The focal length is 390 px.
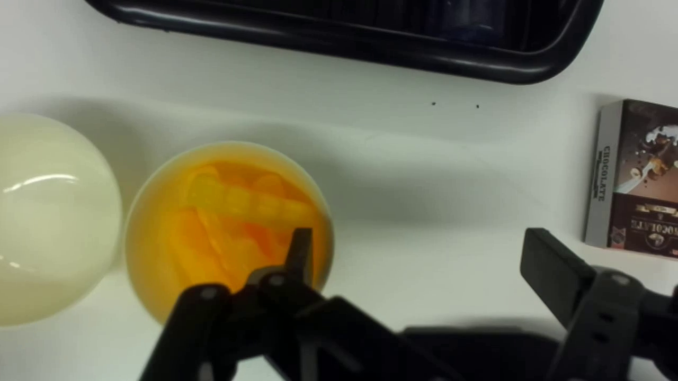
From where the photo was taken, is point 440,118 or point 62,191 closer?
point 62,191

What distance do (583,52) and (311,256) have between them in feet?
0.614

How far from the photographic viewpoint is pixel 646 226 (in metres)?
0.194

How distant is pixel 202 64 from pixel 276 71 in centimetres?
3.7

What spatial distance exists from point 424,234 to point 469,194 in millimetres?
32

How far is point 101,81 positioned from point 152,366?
0.526 feet

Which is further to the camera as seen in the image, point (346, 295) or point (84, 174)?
point (346, 295)

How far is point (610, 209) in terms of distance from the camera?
194 mm

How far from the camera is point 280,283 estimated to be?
0.114m

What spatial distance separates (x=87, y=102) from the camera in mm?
190

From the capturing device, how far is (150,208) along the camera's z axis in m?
0.153

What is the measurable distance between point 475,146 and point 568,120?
0.054 m

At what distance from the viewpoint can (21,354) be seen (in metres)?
0.185

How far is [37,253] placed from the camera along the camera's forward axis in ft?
0.560

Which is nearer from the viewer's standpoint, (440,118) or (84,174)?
(84,174)

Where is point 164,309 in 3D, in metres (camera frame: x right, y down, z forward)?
(-0.068, 0.046, 0.152)

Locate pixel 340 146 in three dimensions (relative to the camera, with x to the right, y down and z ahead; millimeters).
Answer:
(1, -23, 201)

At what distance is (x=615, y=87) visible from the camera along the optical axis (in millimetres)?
213

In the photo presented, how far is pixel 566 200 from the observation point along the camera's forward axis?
211 millimetres

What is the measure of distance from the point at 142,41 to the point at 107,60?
1.9cm

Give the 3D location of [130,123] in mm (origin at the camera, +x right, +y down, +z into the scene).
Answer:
(-103, -34, 192)
